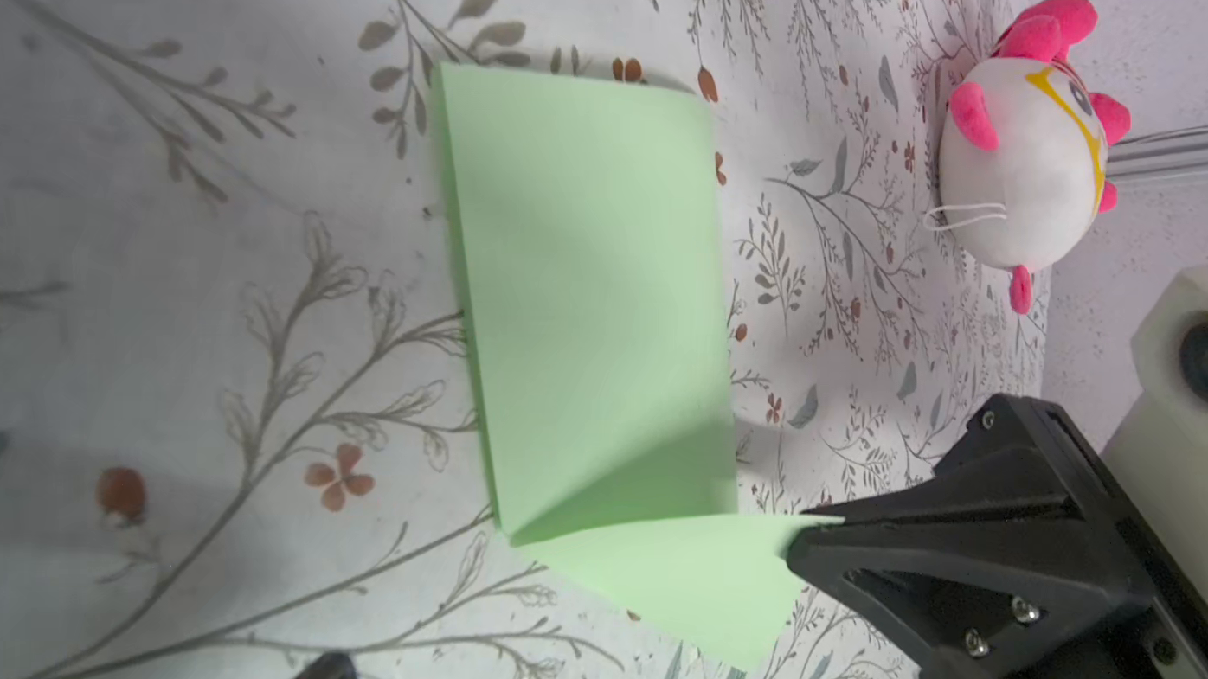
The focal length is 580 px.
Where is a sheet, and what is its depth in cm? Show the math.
Position in the image: (601, 289)
Endpoints: (527, 73), (709, 654)
Apparent size = sqrt((709 - 527)^2 + (654 - 73)^2) = 609 px
Real size: about 18.1 cm
Depth = focal length * real size / apparent size = 580 * 18.1 / 609 = 17.2 cm
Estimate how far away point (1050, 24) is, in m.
0.352
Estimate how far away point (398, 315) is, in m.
0.123
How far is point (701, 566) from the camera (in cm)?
17.3
